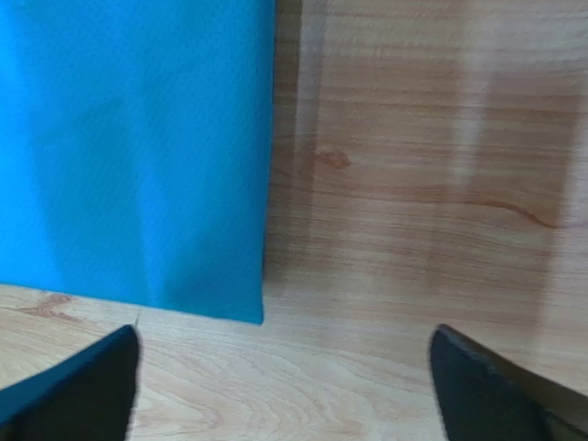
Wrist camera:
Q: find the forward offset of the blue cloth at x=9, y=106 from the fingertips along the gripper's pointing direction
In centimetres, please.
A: Roughly 4.9 centimetres ahead of the tips.
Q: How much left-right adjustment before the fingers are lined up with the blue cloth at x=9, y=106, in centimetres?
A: 7.7 centimetres to the left, more or less.
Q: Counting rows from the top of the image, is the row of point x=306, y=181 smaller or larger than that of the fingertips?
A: The row number is smaller for point x=306, y=181.
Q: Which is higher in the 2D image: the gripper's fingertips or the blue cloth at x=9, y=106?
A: The blue cloth at x=9, y=106 is higher in the 2D image.
